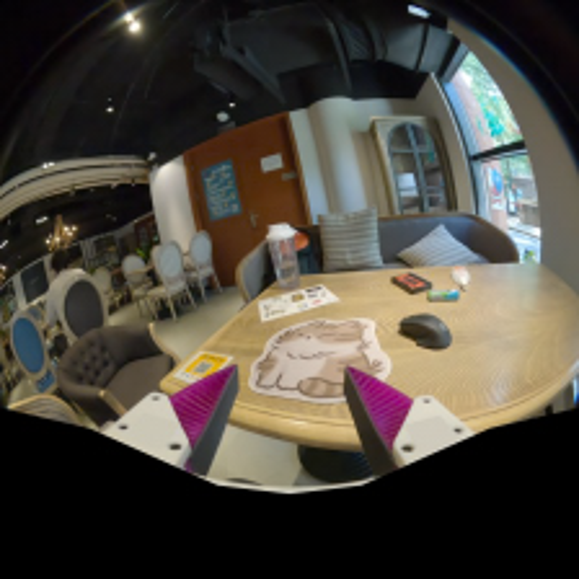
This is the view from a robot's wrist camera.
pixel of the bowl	Can't see any bowl
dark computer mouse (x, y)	[425, 332]
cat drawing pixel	[316, 355]
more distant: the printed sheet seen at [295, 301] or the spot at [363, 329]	The printed sheet seen at [295, 301]
